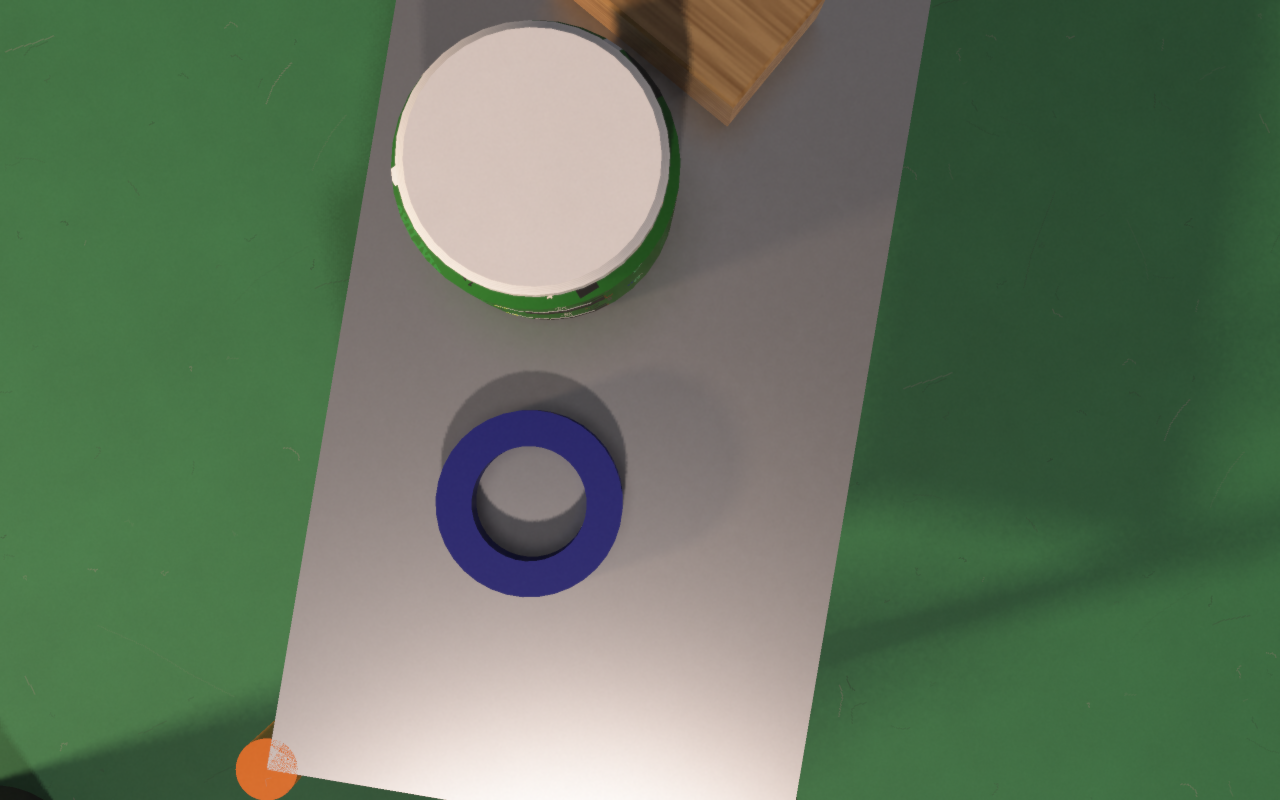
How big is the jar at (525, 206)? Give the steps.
Actual size ≈ 7.2 cm
Endpoints: (500, 309), (571, 25)
Apparent size = √((571 - 500)² + (309 - 25)²) = 293 px
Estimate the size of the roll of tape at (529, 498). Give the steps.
Actual size ≈ 5.2 cm
Endpoints: (529, 410), (529, 596)
Apparent size = 596 - 410 = 186 px
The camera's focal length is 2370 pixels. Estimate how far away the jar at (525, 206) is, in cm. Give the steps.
Depth = focal length · actual size / apparent size = 2370 · 7.2 / 293 = 58.2 cm
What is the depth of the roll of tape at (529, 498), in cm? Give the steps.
Depth = focal length · actual size / apparent size = 2370 · 5.2 / 186 = 66.3 cm
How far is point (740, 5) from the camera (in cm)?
63.1
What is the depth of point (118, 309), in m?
1.103
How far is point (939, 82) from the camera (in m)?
1.103
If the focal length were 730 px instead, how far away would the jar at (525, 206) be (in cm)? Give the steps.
Depth = focal length · actual size / apparent size = 730 · 7.2 / 293 = 17.9 cm
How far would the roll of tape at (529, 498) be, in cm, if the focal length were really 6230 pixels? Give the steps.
Depth = focal length · actual size / apparent size = 6230 · 5.2 / 186 = 174.2 cm
